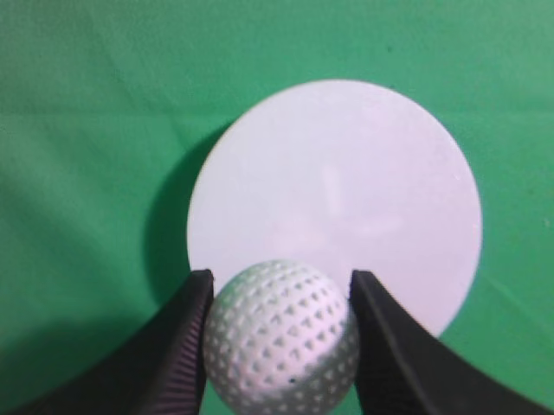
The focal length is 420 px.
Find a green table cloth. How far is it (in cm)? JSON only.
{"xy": [86, 173], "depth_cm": 18.3}
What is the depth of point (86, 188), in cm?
18.3
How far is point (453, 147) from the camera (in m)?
0.171
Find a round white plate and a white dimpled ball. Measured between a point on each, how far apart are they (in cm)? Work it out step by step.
Round white plate: pixel (346, 173), depth ≈ 17.0 cm
White dimpled ball: pixel (282, 335), depth ≈ 9.2 cm
Offset across the image ≈ 4.7 cm
Depth offset = 17.0 - 9.2 = 7.8 cm
Distance = sqrt(offset across the image^2 + depth offset^2) = sqrt(4.7^2 + 7.8^2) = 9.1 cm
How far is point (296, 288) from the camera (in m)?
0.098
